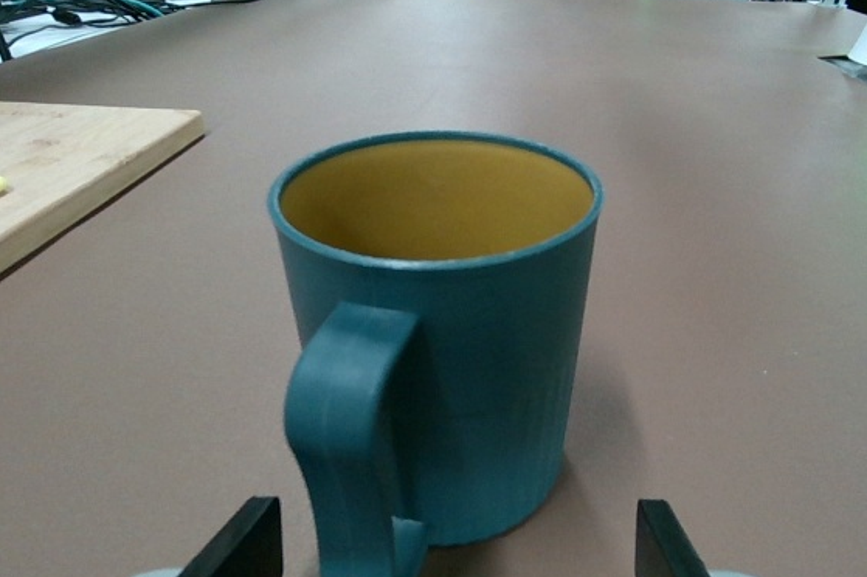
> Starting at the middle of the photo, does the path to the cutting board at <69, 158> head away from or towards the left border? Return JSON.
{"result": "towards"}
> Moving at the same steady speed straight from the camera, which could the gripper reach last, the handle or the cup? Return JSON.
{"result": "the cup"}
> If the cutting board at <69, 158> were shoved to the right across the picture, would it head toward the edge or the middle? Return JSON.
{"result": "the middle"}
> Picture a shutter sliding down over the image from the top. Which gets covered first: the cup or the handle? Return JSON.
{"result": "the cup"}
